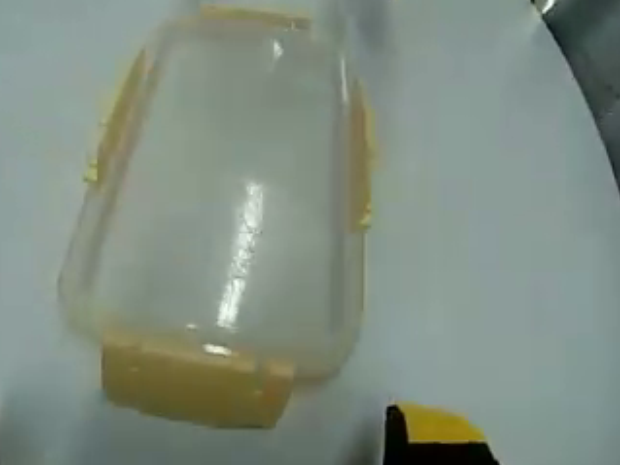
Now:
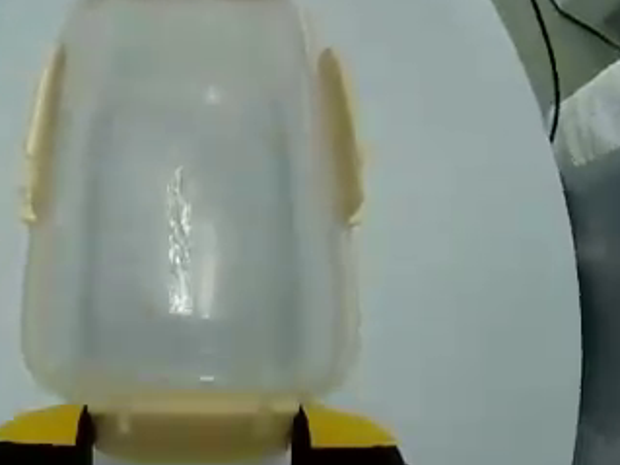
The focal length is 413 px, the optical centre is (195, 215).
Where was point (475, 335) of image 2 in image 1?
[475, 34]
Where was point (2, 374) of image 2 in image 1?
out of view
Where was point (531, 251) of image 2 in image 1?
[515, 25]
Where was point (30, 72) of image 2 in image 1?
out of view
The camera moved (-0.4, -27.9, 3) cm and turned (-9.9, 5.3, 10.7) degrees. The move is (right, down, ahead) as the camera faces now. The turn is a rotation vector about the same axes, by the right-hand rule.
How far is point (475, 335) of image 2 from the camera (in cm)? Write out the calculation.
Same point in image 1: (475, 34)
Lens distortion: too large to triangulate
Estimated depth ≈ 19.1 cm
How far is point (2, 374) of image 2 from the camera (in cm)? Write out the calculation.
Same point in image 1: out of view, so can't triangulate
Estimated depth ≈ 18.7 cm
